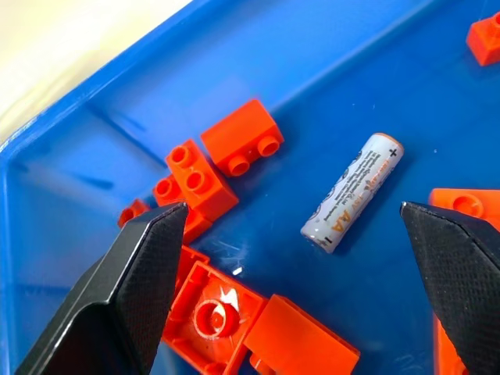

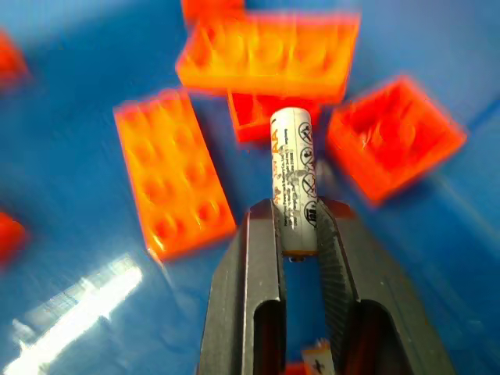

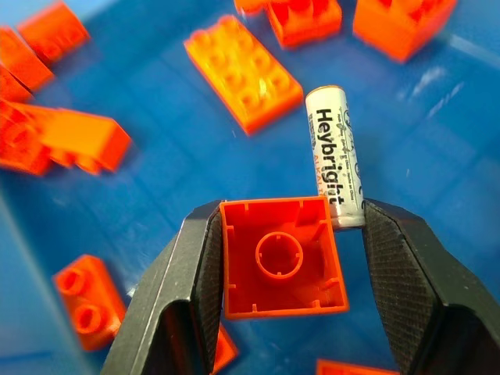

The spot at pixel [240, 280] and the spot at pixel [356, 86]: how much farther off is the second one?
About 5.9 cm.
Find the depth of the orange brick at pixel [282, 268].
About 9.8 cm.
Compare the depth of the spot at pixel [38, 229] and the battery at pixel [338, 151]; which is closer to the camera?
The battery at pixel [338, 151].
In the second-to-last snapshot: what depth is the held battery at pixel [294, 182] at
About 9.8 cm.
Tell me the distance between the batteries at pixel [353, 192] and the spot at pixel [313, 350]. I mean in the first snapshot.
About 6.3 cm.
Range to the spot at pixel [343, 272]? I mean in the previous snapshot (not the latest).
About 6.5 cm.
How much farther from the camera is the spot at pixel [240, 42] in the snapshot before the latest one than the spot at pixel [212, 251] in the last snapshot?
3.9 cm.
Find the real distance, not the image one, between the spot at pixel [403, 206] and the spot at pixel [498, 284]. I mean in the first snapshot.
About 4.3 cm.
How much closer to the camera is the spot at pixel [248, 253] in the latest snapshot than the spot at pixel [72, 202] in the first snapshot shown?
4.1 cm.
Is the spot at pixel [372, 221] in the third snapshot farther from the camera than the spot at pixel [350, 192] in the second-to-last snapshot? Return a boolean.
False
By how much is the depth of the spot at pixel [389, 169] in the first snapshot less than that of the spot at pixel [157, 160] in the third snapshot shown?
2.1 cm.
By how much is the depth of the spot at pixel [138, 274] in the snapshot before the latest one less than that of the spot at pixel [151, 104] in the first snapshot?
2.1 cm.
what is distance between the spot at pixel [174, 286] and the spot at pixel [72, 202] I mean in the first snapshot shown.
About 8.0 cm.
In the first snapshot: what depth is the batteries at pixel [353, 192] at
About 12.8 cm.
